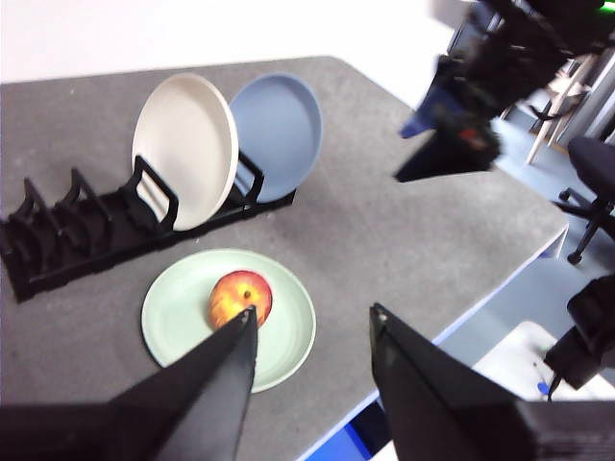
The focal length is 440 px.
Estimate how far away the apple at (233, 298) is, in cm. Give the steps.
True size ≈ 7.3 cm
Edge pixels: (208, 300), (271, 297)
Size in pixels = √((271 - 208)² + (300 - 297)²) = 63 px
Depth = focal length × true size / size in pixels = 440 × 7.3 / 63 = 51.0 cm
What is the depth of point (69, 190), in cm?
56.4
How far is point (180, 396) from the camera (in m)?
0.08
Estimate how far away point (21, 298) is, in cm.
47.9
